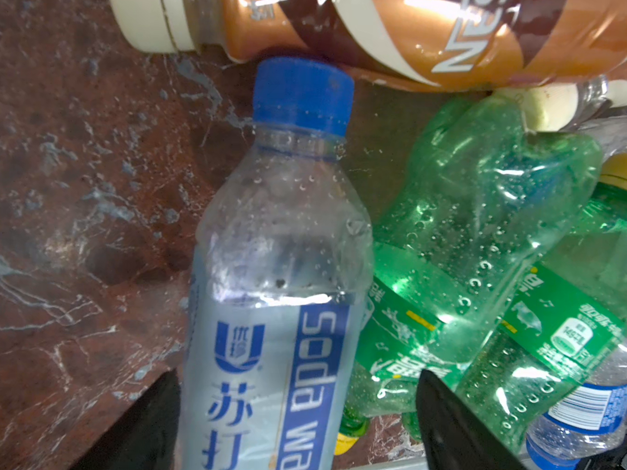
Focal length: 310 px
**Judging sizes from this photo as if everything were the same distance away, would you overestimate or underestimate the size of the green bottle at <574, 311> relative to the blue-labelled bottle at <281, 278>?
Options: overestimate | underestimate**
underestimate

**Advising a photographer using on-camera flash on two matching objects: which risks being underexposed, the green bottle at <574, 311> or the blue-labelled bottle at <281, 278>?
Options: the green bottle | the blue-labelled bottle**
the green bottle

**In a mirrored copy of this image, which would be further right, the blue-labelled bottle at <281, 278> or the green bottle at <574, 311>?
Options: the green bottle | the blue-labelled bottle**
the blue-labelled bottle

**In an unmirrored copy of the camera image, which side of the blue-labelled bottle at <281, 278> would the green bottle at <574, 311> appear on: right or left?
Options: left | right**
right

